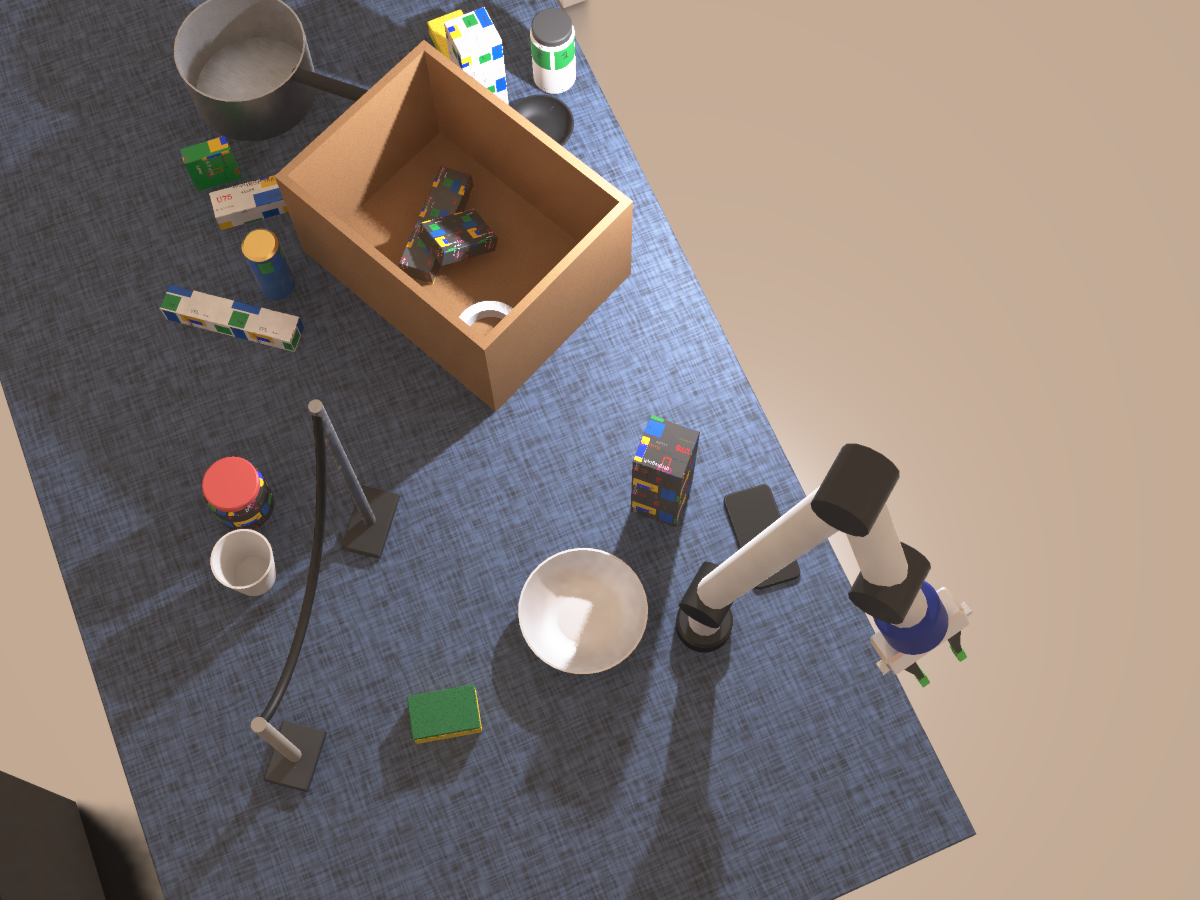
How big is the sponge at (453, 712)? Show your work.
Actual span ≈ 9.2 cm
Opposite edges: (410, 720), (478, 708)
Apparent span = √((478 - 410)² + (720 - 708)²) = 69 px
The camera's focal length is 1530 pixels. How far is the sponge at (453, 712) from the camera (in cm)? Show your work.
Distance = focal length · actual span / apparent span = 1530 · 9.2 / 69 = 204.0 cm
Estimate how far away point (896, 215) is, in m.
3.409
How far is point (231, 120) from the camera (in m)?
2.352
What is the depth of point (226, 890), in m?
2.010
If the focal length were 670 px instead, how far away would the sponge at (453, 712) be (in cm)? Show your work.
Distance = focal length · actual span / apparent span = 670 · 9.2 / 69 = 89.3 cm
